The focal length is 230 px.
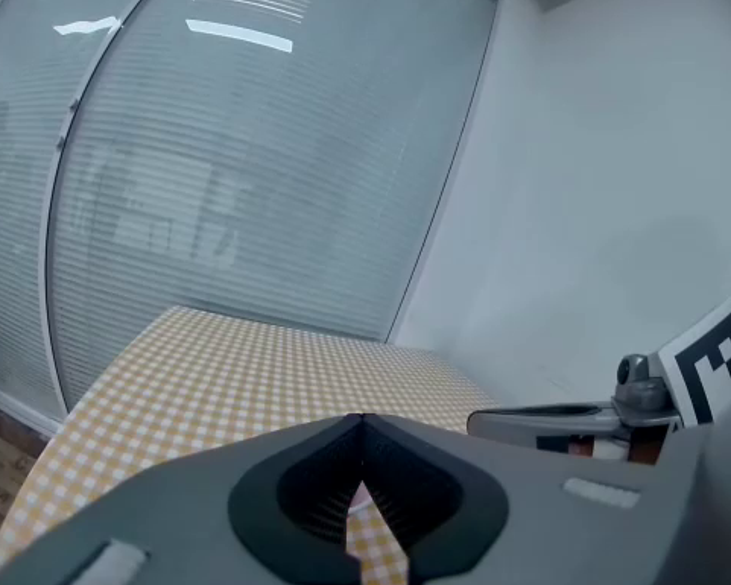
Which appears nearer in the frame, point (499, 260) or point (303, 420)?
point (303, 420)

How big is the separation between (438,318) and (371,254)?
1.054 ft

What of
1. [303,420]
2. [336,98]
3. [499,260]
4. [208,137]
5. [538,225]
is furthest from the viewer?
[499,260]

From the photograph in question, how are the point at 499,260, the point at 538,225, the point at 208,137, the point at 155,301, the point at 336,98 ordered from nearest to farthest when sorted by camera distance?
the point at 208,137 < the point at 155,301 < the point at 336,98 < the point at 538,225 < the point at 499,260

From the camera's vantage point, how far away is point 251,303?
550 millimetres

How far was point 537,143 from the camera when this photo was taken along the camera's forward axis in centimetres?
57.0

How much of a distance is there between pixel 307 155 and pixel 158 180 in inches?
14.36

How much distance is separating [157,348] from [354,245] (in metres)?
0.496

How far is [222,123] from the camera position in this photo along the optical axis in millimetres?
421

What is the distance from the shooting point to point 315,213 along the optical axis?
21.85 inches

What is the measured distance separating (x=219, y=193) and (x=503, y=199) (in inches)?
33.09

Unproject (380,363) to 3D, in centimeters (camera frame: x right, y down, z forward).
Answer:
(3.7, 17.3, 53.6)

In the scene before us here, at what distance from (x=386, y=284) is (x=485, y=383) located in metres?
0.420

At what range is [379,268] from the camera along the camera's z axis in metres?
0.652

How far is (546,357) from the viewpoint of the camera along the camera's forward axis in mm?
467

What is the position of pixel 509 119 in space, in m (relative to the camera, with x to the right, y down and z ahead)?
(0.510, -0.621, 0.637)

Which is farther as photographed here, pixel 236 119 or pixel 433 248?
pixel 433 248

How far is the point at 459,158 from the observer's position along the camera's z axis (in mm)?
644

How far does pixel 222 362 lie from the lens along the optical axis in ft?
1.065

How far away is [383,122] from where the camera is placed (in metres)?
0.549

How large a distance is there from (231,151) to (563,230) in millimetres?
838

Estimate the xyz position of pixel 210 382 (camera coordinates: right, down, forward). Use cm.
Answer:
(-22.0, 12.5, 27.1)

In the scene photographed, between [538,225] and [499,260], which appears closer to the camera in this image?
[538,225]
